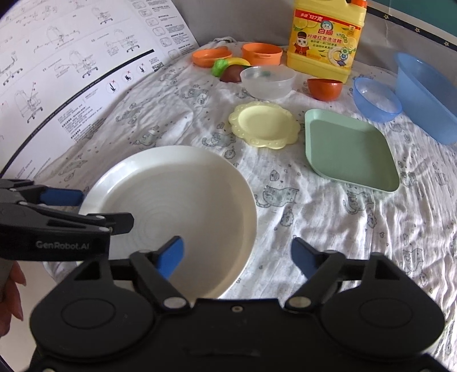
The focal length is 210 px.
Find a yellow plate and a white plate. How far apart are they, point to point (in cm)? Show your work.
Yellow plate: pixel (264, 124), depth ≈ 28.7 cm
White plate: pixel (184, 191), depth ≈ 22.2 cm
Offset across the image ≈ 13.2 cm
Depth offset = 28.7 - 22.2 = 6.5 cm
Distance = sqrt(offset across the image^2 + depth offset^2) = sqrt(13.2^2 + 6.5^2) = 14.7 cm
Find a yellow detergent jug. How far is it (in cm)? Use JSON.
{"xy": [326, 27], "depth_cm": 30.5}
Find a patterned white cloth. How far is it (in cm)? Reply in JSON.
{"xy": [180, 105], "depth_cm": 32.7}
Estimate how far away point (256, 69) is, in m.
0.33
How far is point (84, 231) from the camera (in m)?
0.09
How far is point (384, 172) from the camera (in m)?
0.24
